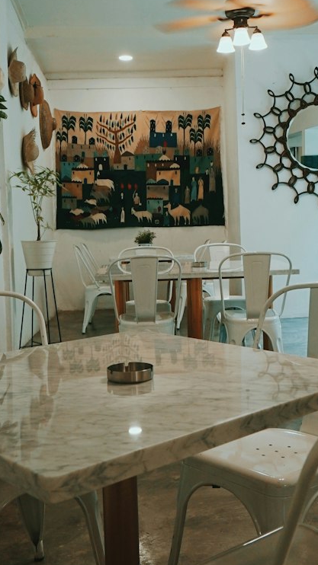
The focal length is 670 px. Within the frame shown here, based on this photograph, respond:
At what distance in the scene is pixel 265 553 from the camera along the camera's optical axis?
4.01 ft

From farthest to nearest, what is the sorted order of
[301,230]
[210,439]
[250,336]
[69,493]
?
[301,230] → [250,336] → [210,439] → [69,493]

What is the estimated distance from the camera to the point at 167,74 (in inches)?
287

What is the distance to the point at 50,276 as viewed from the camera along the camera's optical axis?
675 centimetres

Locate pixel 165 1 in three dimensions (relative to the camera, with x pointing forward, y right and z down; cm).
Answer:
(529, 5, -233)

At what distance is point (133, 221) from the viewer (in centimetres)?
734

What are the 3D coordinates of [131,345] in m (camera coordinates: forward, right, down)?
(1.73, -0.07, 0.15)

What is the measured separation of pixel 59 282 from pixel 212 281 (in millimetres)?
2271

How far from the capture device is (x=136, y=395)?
1.22 m

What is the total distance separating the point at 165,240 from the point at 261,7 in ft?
9.67

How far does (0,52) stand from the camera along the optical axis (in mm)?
4456

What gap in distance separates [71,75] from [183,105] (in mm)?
1290

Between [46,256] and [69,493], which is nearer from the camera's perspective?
[69,493]

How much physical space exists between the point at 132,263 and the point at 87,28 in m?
3.12

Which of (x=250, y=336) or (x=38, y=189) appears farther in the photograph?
(x=38, y=189)

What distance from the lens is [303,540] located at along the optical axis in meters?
1.26

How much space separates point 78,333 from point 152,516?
3.56 metres

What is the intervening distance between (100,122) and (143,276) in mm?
3959

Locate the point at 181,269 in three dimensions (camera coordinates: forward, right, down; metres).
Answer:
(4.48, 0.15, -0.11)

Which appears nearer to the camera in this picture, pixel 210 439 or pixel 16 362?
pixel 210 439

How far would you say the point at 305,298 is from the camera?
6.56m

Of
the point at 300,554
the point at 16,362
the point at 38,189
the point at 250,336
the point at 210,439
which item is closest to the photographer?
the point at 210,439

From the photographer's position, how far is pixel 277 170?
629 cm
